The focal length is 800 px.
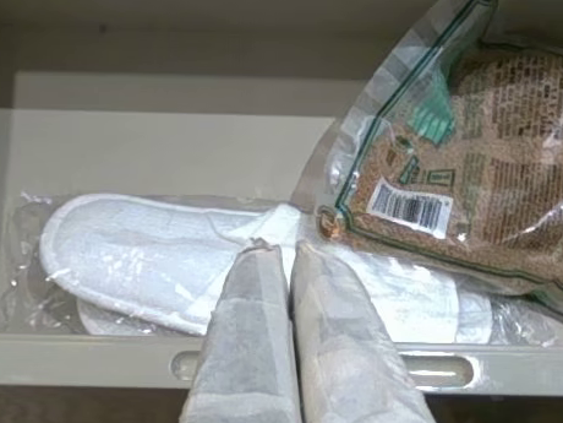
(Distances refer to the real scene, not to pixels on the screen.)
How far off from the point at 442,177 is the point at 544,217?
0.237 feet

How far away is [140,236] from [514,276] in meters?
0.256

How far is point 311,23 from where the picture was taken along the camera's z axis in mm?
625

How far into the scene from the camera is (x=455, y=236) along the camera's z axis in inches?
21.51

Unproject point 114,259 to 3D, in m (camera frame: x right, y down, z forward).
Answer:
(-0.112, 0.032, 0.522)

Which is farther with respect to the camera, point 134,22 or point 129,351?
point 134,22

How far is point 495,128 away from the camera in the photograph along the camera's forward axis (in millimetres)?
571

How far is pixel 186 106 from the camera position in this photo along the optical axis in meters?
0.620

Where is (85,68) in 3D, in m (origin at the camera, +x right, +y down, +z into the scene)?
(-0.154, -0.110, 0.623)

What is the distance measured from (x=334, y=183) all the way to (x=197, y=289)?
0.127 metres

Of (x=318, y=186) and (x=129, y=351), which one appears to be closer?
(x=129, y=351)

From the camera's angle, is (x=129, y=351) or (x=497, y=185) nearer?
(x=129, y=351)

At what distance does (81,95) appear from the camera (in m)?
0.616

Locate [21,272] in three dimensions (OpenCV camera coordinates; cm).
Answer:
(-19.0, 4.4, 56.4)

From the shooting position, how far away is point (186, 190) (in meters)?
0.598

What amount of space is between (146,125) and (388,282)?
0.221 m

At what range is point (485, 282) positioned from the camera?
21.99 inches

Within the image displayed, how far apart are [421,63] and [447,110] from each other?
38 millimetres

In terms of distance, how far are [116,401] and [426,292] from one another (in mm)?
260

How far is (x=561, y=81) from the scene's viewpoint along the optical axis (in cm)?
57.2

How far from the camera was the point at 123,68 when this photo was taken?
2.052 ft
